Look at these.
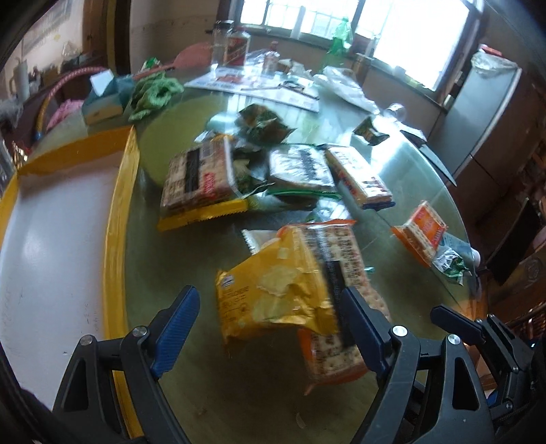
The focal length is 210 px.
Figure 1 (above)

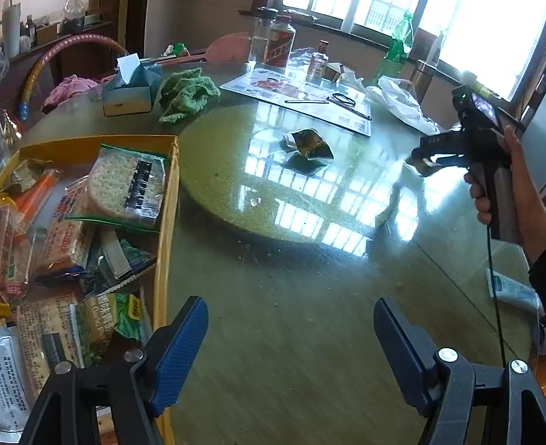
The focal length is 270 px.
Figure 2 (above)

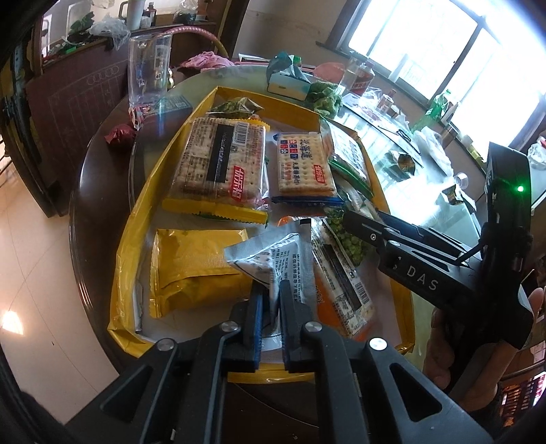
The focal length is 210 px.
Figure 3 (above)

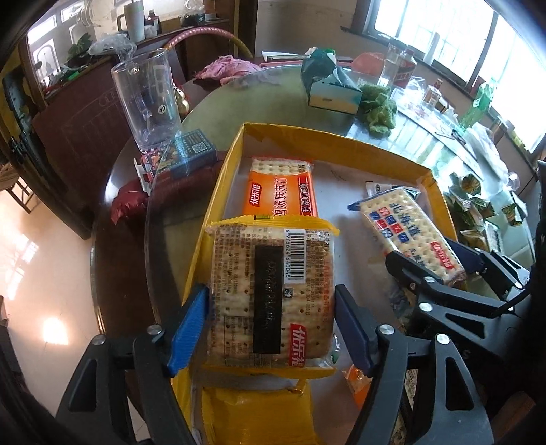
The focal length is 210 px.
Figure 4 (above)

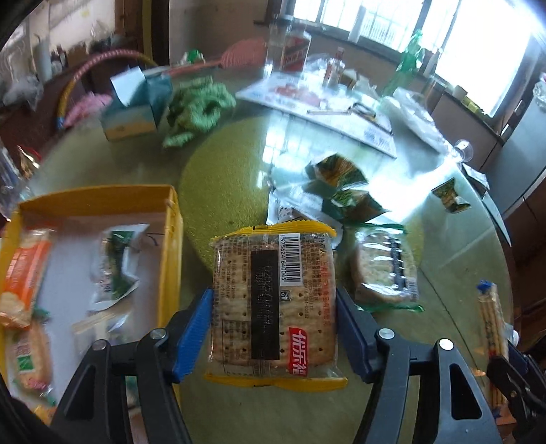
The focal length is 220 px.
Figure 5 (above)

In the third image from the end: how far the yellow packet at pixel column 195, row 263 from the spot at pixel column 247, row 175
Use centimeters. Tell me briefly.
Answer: 7.8 centimeters
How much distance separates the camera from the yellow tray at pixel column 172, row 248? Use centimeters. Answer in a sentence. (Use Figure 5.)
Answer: That's 14.5 centimeters.
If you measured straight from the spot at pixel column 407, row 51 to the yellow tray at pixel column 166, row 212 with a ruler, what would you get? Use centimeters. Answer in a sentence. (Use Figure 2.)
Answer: That's roughly 84.7 centimeters.
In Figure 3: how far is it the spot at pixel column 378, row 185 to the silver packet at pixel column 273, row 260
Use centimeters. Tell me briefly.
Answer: Looks like 18.7 centimeters.
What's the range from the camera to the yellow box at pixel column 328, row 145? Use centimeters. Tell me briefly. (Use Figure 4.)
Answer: About 20.0 centimeters from the camera.
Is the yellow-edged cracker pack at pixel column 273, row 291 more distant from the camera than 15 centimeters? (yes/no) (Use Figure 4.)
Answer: No
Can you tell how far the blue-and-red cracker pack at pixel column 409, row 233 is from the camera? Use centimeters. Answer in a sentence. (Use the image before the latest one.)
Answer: The blue-and-red cracker pack at pixel column 409, row 233 sits about 14.7 centimeters away.
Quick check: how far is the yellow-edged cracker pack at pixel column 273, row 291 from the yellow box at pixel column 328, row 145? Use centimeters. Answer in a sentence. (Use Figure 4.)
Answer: That's roughly 16.2 centimeters.
